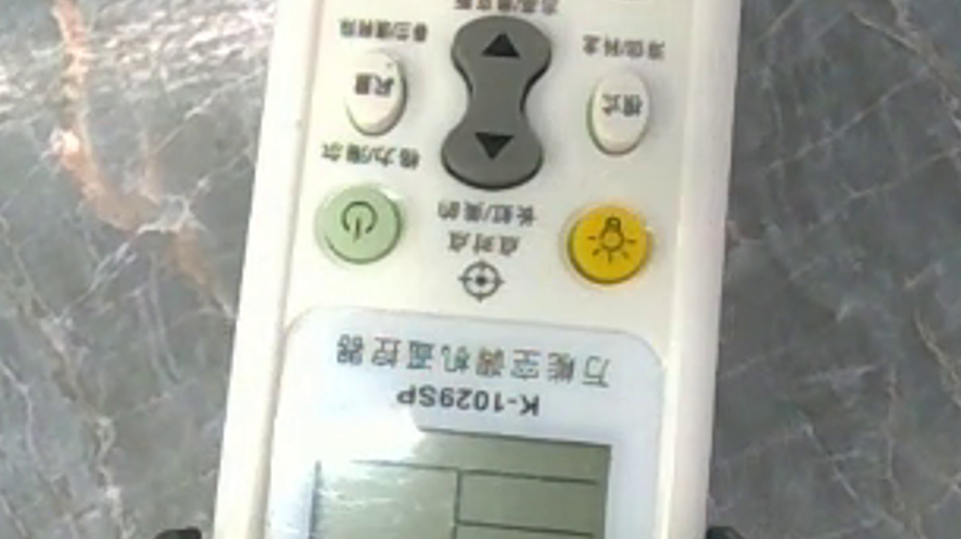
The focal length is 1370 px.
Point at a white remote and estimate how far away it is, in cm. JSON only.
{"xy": [471, 405], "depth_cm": 13.5}
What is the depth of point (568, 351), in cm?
13.5
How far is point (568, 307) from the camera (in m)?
0.136
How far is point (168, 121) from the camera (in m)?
0.278
